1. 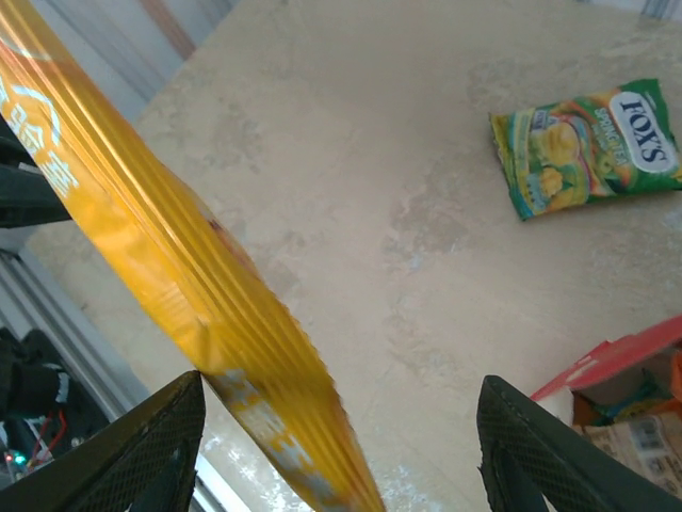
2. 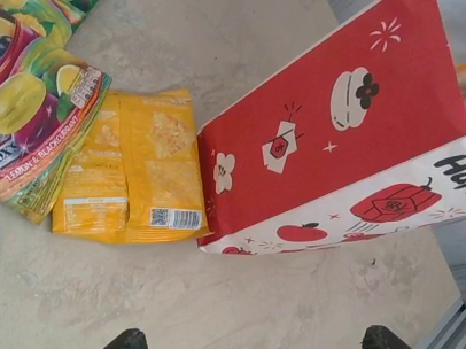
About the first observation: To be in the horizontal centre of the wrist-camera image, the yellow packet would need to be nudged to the right.
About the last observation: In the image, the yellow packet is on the left.
